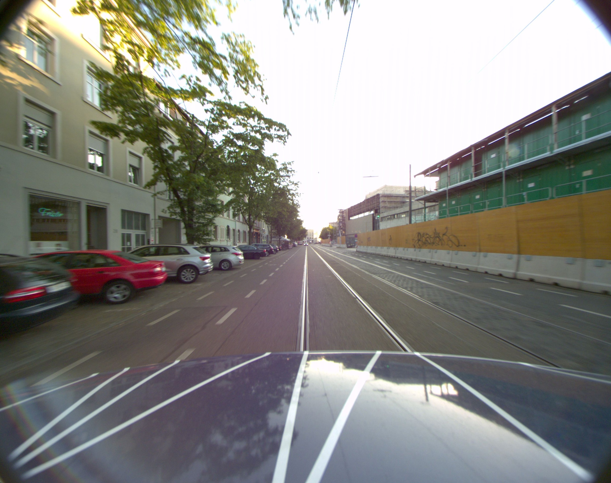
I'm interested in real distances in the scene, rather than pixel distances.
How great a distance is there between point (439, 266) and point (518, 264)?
515cm

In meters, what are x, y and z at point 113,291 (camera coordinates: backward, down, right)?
(-5.58, 1.24, -5.03)

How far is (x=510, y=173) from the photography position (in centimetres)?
1434

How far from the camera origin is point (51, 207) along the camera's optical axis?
11788mm

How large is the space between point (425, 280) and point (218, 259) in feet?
34.7

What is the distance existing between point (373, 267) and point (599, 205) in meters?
8.86

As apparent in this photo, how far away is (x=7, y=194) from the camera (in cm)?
762

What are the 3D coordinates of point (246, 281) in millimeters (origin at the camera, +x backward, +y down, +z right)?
(-9642, 1698, -2701)

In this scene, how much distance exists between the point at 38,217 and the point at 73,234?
13.9 ft

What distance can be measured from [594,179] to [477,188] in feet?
22.1

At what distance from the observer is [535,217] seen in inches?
315

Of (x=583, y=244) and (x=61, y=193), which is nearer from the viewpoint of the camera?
(x=583, y=244)

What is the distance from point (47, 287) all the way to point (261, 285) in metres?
5.78

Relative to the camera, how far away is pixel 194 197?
9.65m

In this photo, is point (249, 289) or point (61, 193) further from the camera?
point (61, 193)

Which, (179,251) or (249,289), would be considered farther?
(179,251)

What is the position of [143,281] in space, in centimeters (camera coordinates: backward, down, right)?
(-596, 104, -454)

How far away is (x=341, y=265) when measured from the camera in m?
14.8

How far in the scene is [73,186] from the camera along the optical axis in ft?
32.1

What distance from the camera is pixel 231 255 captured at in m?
12.5

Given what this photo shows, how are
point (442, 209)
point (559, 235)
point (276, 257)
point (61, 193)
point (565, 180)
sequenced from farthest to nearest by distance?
point (276, 257) → point (442, 209) → point (565, 180) → point (61, 193) → point (559, 235)

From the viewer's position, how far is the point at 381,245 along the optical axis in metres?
25.2

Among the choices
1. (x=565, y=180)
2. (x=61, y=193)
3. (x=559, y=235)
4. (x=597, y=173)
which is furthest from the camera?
(x=565, y=180)
